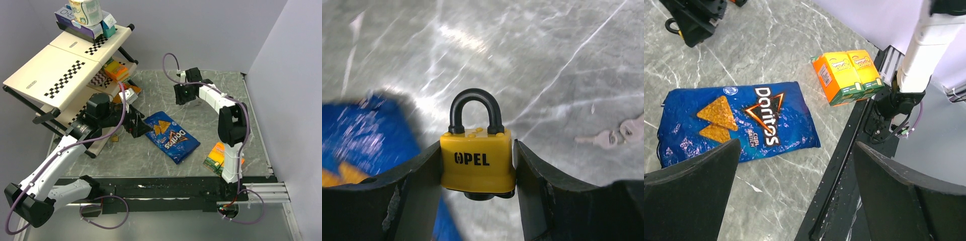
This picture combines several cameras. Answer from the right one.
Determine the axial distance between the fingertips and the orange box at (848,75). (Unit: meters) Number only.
0.326
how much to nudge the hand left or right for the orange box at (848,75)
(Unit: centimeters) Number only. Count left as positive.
-11.2
